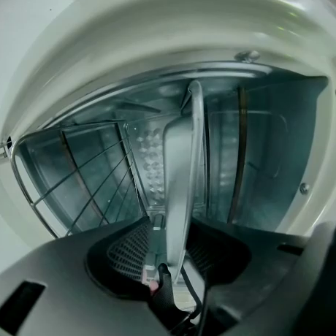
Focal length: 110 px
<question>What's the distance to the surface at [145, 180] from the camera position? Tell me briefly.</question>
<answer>The surface at [145, 180] sits about 33.5 centimetres away.</answer>
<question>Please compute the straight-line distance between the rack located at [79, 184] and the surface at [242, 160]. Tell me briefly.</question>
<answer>~20.1 centimetres</answer>
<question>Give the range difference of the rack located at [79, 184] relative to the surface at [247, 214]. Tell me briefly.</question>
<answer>By about 2.0 centimetres.</answer>
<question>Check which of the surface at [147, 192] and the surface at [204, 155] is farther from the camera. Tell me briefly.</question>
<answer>I think the surface at [147, 192].</answer>
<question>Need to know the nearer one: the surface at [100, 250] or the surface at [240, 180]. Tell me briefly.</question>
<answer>Looks like the surface at [100, 250].</answer>
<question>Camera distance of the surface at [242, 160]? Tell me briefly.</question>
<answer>9.8 centimetres from the camera.</answer>
